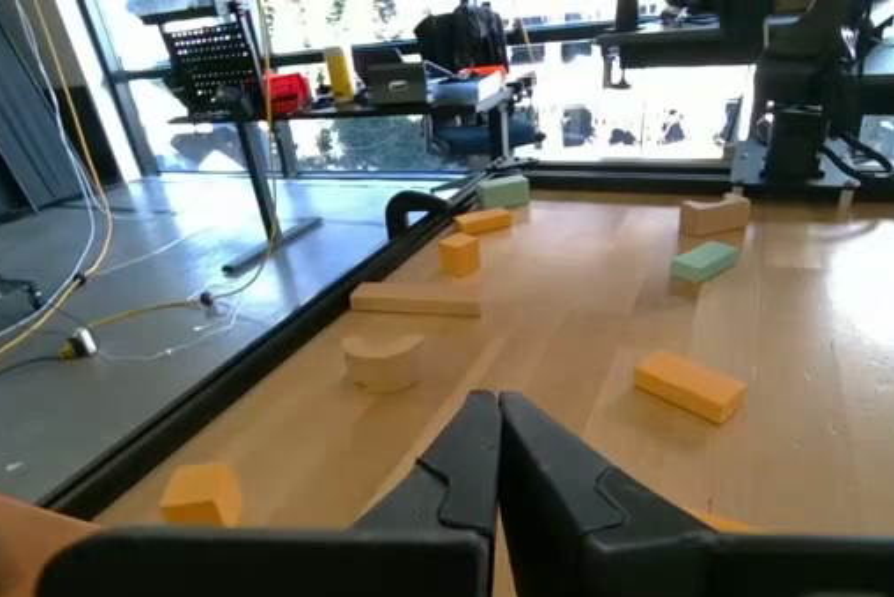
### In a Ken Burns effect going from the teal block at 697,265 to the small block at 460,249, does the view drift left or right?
Left.

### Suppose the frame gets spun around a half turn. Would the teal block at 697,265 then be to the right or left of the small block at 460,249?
Left.

